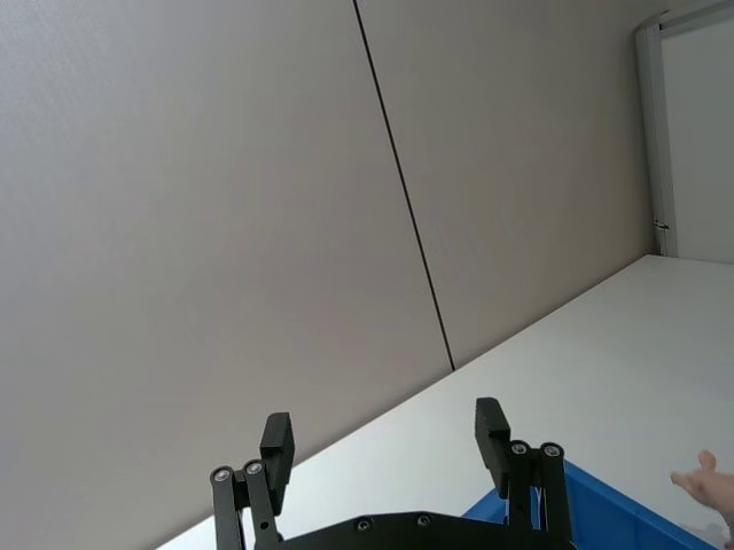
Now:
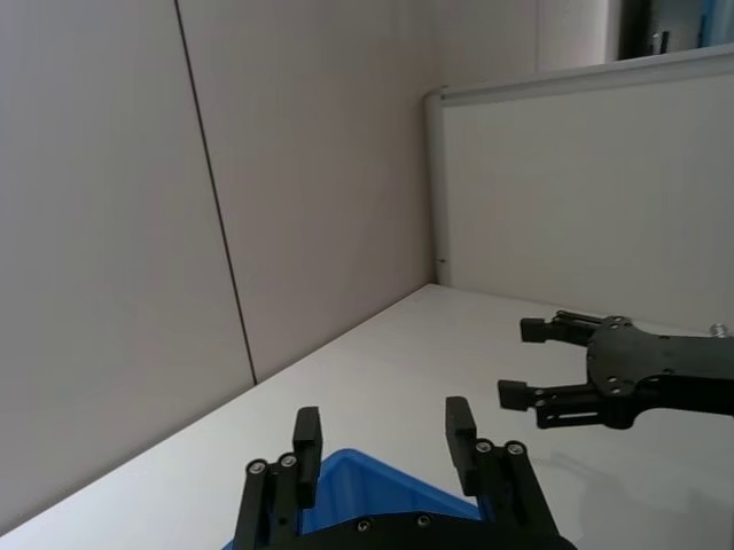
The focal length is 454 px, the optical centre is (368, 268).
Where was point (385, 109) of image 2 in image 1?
[583, 58]
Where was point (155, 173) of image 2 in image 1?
[348, 175]
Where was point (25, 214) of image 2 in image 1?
[251, 228]
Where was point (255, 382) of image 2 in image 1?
[453, 367]
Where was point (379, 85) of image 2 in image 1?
[573, 32]
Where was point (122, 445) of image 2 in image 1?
[340, 421]
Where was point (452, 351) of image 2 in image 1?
[684, 338]
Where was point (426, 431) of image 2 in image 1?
[651, 437]
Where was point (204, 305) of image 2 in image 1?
[401, 294]
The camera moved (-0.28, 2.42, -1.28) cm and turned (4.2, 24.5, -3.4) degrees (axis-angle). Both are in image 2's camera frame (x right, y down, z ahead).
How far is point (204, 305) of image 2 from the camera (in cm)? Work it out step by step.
Match in image 1: (401, 294)
Lens distortion: small
With the camera's turn undone = (401, 294) rotated by (-4.2, -24.5, 3.4) degrees = (196, 327)
Parallax in y = 327 - 305 = 22 px
Pixels from centre = 327 - 268 = 59 px
Depth = (focal length × move down - pixels from centre × move ahead) / parallax = (454 × 2.42 - 59 × (-1.28)) / 22 = (1098.68 - (-75.52)) / 22 = 1174.2 / 22 = 53.4 cm
